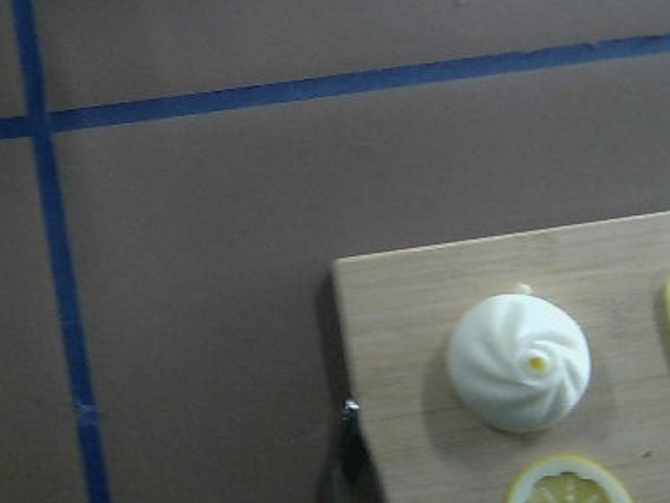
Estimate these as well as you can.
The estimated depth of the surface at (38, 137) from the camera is 36 centimeters.
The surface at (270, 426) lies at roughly 35 centimeters from the camera.
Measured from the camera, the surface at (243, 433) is 35 centimeters away.
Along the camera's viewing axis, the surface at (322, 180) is 37 centimeters out.
